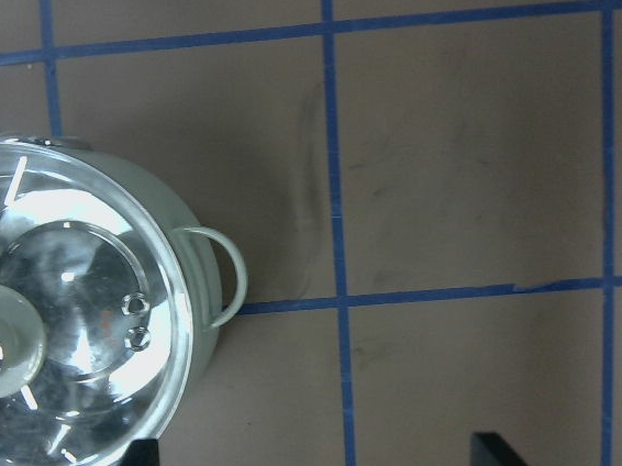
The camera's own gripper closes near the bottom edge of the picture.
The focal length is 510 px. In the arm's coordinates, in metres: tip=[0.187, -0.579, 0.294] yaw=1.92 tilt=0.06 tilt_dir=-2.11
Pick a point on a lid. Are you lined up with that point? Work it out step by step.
Lid: at (85, 270)
Going straight down, the gripper lands at: (300, 307)
Offset right in the image ≈ -0.166 m
Offset up in the image ≈ 0.041 m
Image right, in the arm's axes = (cos(yaw), sin(yaw)) = (cos(1.92), sin(1.92)) = (-0.342, 0.940)
Image up, in the arm's axes = (-sin(yaw), cos(yaw)) = (-0.940, -0.342)
Move = offset right * image right + offset up * image up = -0.166 * (-0.342, 0.940) + 0.041 * (-0.940, -0.342) = (0.018, -0.170) m
Goal = tip + move = (0.187, -0.579) + (0.018, -0.170) = (0.205, -0.749) m
Length of the move = sqrt(0.018^2 + (-0.170)^2) = 0.171 m
Lined up (within 0.02 m)? 0.171 >= 0.02, so no
